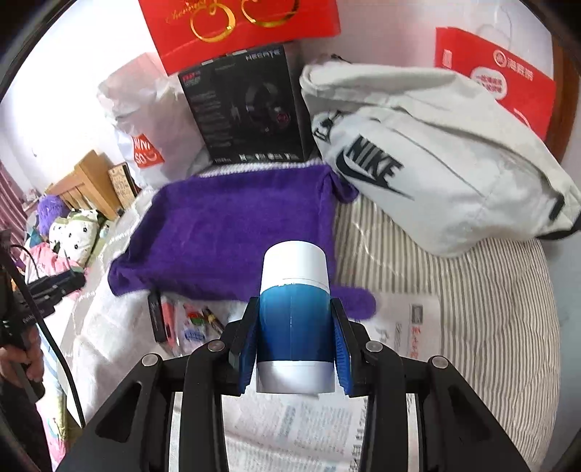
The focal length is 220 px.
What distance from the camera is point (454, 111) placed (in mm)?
155

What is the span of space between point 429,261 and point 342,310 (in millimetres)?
208

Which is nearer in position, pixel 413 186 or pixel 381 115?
pixel 413 186

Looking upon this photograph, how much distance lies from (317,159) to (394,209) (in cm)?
20.7

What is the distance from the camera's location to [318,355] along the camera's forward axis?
86 millimetres

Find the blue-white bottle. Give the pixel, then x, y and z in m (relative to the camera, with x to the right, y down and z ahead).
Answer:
(295, 322), at (0.000, 0.032, 0.091)

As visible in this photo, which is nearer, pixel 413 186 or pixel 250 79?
pixel 413 186

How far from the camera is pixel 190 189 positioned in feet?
1.255

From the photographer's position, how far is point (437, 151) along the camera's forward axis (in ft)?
0.587

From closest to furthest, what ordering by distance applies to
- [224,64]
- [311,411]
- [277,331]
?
[277,331]
[311,411]
[224,64]

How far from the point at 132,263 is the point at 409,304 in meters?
0.402

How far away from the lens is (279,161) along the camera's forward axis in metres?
0.415

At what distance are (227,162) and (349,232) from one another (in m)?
0.312

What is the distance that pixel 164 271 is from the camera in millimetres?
300

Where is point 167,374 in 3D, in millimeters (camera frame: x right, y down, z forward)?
(-46, 45, 61)

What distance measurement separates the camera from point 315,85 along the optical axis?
0.242m

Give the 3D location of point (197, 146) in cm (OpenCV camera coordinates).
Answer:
(-21.0, -21.6, 41.2)

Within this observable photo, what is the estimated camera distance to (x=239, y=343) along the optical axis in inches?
3.03
